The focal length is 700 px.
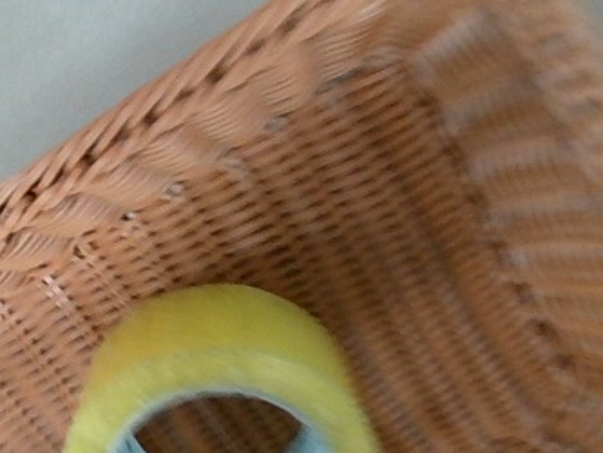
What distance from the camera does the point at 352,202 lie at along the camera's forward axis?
0.27 metres

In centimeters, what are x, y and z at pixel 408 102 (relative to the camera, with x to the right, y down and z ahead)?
(3.7, -4.4, 25.7)

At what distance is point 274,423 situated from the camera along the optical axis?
0.951 feet

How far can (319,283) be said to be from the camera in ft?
0.90

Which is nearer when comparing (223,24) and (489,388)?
(223,24)

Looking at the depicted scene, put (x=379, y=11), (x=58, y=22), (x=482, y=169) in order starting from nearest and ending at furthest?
1. (x=379, y=11)
2. (x=58, y=22)
3. (x=482, y=169)

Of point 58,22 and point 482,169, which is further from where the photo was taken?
point 482,169

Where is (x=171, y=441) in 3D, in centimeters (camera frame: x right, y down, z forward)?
(-5.4, 9.0, 28.5)

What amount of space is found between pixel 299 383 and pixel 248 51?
0.324ft

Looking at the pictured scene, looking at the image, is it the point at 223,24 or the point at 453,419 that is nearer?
the point at 223,24

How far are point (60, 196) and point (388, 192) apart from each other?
124 millimetres

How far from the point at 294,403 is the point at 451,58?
0.12 m

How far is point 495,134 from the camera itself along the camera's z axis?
0.817 ft

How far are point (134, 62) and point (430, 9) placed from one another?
3.92 inches

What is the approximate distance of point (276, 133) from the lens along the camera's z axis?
25.3 centimetres

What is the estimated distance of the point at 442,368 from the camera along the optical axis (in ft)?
0.96

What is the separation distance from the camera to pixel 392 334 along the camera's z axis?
0.28 metres

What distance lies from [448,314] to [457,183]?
53mm

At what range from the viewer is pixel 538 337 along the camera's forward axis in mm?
294

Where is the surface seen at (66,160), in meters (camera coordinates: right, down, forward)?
(-0.065, -0.018, 0.188)

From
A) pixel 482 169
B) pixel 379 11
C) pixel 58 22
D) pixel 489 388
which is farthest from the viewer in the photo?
pixel 489 388

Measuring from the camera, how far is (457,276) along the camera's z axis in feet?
0.92

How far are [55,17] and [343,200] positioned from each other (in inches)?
4.76
